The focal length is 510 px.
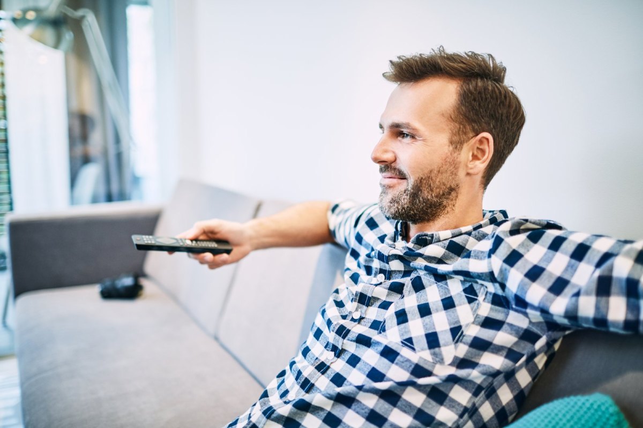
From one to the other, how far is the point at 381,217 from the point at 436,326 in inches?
13.2

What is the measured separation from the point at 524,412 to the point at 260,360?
2.50ft

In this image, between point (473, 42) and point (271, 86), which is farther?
point (271, 86)

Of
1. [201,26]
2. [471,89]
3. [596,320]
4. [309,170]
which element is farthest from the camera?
[201,26]

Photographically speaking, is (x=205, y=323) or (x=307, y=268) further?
(x=205, y=323)

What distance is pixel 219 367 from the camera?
1.44m

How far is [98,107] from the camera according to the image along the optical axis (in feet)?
8.91

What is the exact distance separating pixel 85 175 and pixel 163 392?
1806 millimetres

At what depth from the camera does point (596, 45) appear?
3.07ft

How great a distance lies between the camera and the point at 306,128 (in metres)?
1.81

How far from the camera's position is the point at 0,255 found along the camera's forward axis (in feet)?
8.57

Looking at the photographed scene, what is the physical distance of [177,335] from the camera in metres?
1.65

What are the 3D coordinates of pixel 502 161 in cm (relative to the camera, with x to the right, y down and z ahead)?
(35, -10, 100)

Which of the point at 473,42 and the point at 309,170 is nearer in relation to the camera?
the point at 473,42

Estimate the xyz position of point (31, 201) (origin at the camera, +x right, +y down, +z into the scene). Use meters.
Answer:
(-1.46, -0.06, 2.58)

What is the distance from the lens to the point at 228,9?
7.61 feet

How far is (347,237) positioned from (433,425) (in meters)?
0.49

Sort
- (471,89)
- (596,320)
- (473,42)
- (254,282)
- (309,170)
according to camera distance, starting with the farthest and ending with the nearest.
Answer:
1. (309,170)
2. (254,282)
3. (473,42)
4. (471,89)
5. (596,320)

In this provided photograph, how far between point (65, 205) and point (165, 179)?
21.3 inches

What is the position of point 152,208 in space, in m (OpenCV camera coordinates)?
(-0.78, -0.02, 2.36)

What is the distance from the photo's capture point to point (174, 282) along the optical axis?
2033 mm

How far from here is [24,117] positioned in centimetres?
251

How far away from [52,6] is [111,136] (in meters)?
0.68
